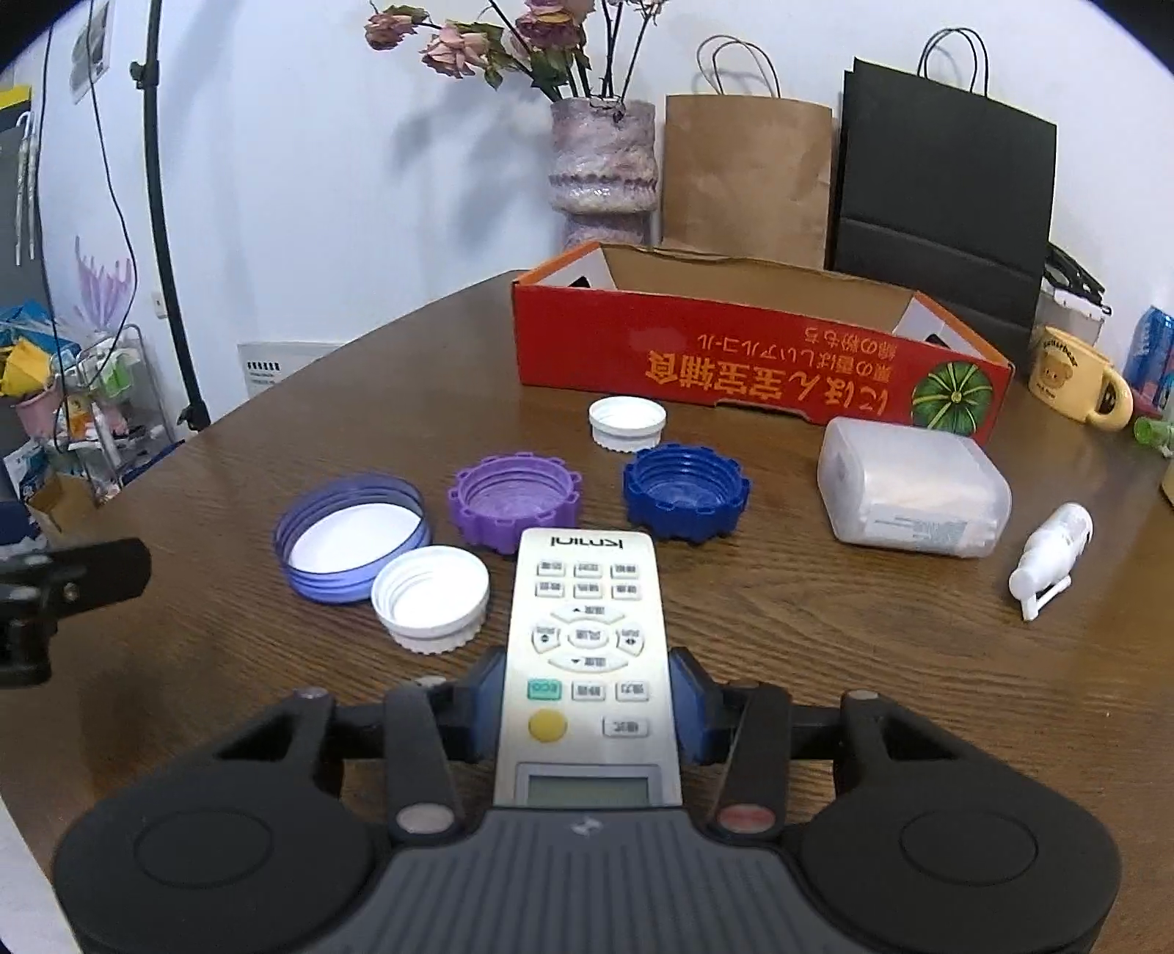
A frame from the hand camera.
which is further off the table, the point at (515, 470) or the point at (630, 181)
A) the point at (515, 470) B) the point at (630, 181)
B

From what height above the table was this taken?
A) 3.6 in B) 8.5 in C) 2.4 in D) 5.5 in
D

